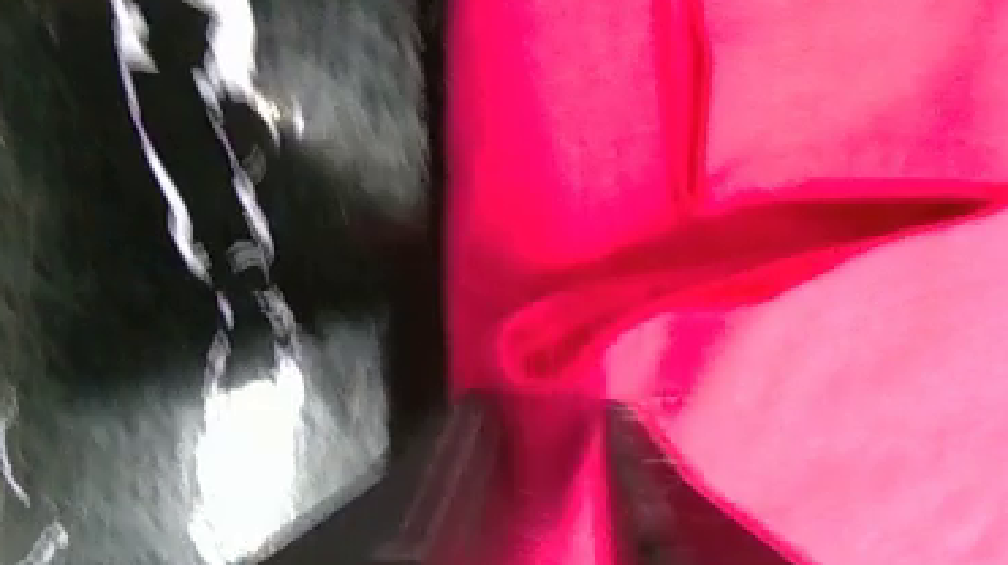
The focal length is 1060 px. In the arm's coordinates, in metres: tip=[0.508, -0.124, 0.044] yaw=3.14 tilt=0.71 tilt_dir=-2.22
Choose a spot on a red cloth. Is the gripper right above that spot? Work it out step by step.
Red cloth: pixel (906, 150)
Where the gripper would land: (541, 426)
Error right in the image ≈ 0.075 m
Error up in the image ≈ 0.031 m
Image right, in the arm's axes = (cos(yaw), sin(yaw)) = (cos(3.14), sin(3.14)) = (-1.000, 0.002)
Image up, in the arm's axes = (-sin(yaw), cos(yaw)) = (-0.002, -1.000)
Move = error right * image right + error up * image up = 0.075 * (-1.000, 0.002) + 0.031 * (-0.002, -1.000) = (-0.075, -0.031) m
New position = tip + move = (0.508, -0.124) + (-0.075, -0.031) = (0.433, -0.155) m
Length of the move = sqrt((-0.075)^2 + (-0.031)^2) = 0.081 m
Lined up (within 0.02 m)? 0.081 >= 0.02, so no
